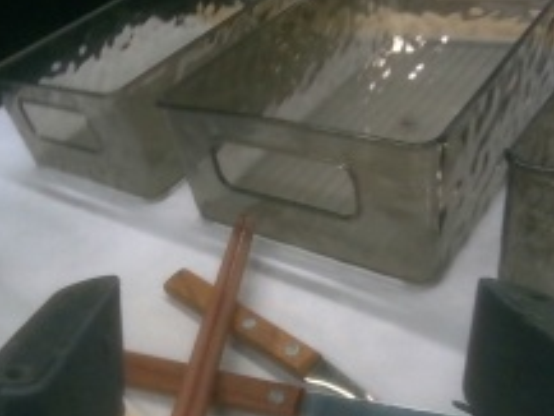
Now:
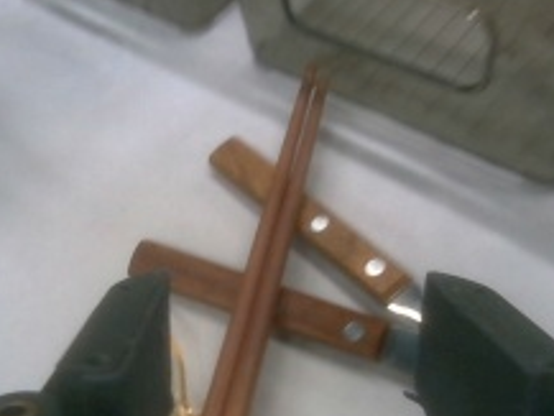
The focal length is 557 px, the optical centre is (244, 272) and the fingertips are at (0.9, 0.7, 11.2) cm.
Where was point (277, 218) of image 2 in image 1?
[215, 320]
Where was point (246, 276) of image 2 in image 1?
[190, 364]
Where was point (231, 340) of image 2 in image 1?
[177, 412]
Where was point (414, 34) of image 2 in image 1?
[308, 186]
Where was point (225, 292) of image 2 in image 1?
[174, 379]
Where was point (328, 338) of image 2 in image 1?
[257, 404]
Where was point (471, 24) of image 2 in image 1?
[340, 173]
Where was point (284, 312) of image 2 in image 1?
[221, 389]
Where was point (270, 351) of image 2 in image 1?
out of view
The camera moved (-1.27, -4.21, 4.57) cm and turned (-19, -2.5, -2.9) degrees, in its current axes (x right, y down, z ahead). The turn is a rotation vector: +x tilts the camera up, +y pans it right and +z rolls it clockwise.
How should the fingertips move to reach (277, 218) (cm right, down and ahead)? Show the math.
In image 1: (215, 320)
Lens distortion: small
Corrected for the turn = (215, 320) rotated by (19, 2.5, 2.9) degrees = (241, 132)
Disparity in y = 132 - 218 = -86 px
Pixels from centre = 132 - 272 = -140 px
Depth = (focal length · move down - pixels from centre · move ahead) / disparity = (557 · (-4.21) - (-140) · 4.57) / (-86) = (-2344.97 - (-639.8)) / (-86) = -1705.17 / (-86) = 19.8 cm
Right of the camera = (x - centre x) · depth / focal length = (277 - 244) · 19.8 / 557 = 1.2 cm
Down from the camera = (y - centre y) · depth / focal length = (218 - 272) · 19.8 / 557 = -1.9 cm
From the fingertips = (right, down, depth) - fingertips = (1.2, -1.9, 19.8) - (0.9, 0.7, 11.2) = (0.3, -2.6, 8.6) cm
Between the fingers? no
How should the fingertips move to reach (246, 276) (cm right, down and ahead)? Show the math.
In image 1: (190, 364)
Lens distortion: small
Corrected for the turn = (190, 364) rotated by (19, 2.5, 2.9) degrees = (215, 175)
Disparity in y = 175 - 276 = -101 px
Pixels from centre = 175 - 272 = -97 px
Depth = (focal length · move down - pixels from centre · move ahead) / disparity = (557 · (-4.21) - (-97) · 4.57) / (-101) = (-2344.97 - (-443.29)) / (-101) = -1901.68 / (-101) = 18.8 cm
Right of the camera = (x - centre x) · depth / focal length = (246 - 244) · 18.8 / 557 = 0.1 cm
Down from the camera = (y - centre y) · depth / focal length = (276 - 272) · 18.8 / 557 = 0.1 cm
From the fingertips = (right, down, depth) - fingertips = (0.1, 0.1, 18.8) - (0.9, 0.7, 11.2) = (-0.8, -0.6, 7.6) cm
Between the fingers? no
